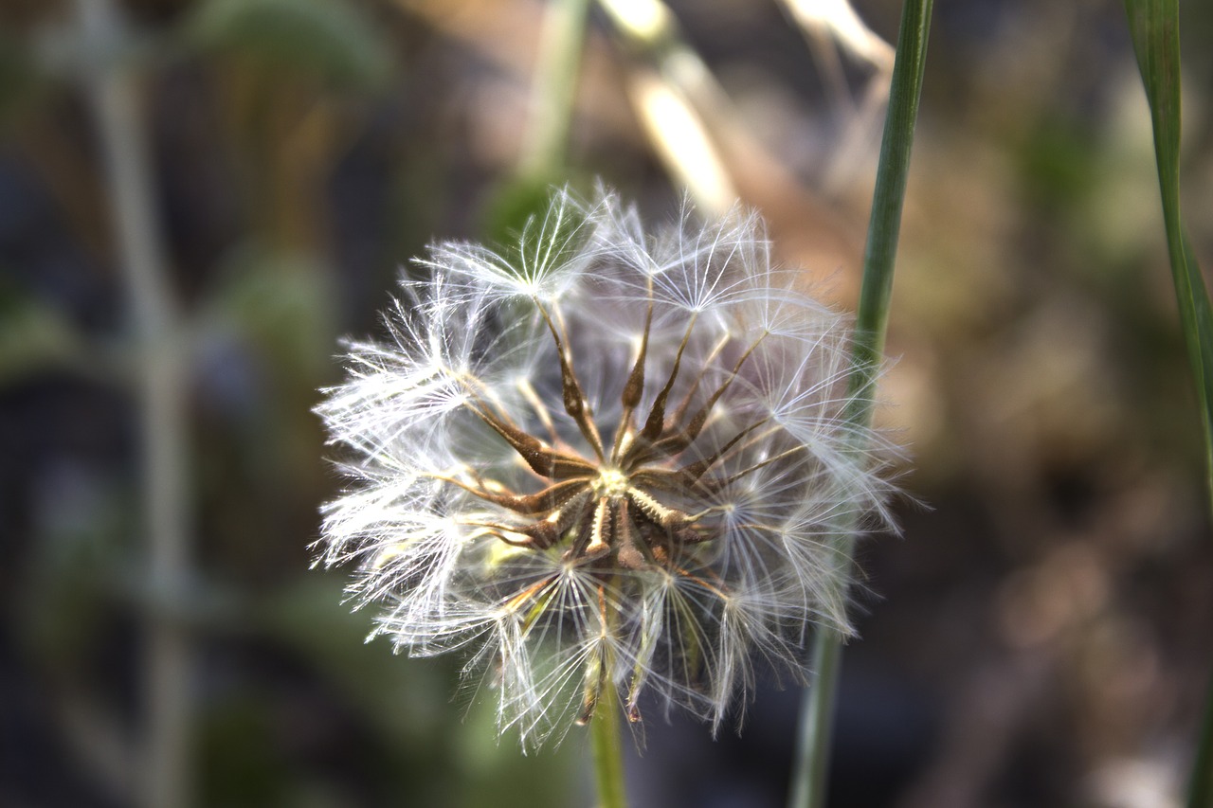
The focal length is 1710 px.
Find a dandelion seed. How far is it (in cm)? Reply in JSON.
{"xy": [605, 465], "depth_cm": 12.7}
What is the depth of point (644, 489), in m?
0.125
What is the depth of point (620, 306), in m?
0.157
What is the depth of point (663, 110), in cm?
17.5
